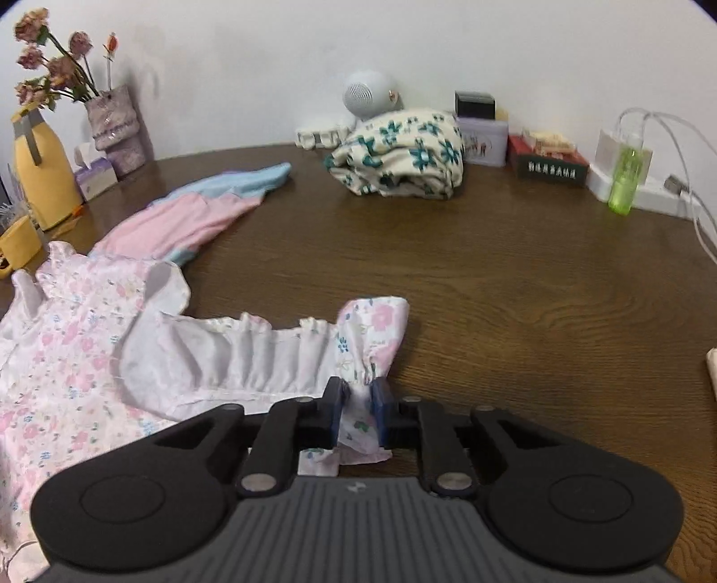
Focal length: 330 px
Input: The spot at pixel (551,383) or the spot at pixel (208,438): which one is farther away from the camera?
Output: spot at pixel (551,383)
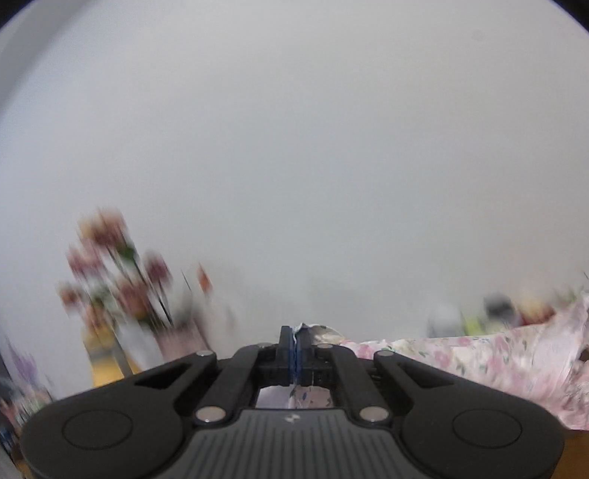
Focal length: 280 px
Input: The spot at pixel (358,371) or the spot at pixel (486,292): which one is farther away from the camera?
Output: spot at pixel (486,292)
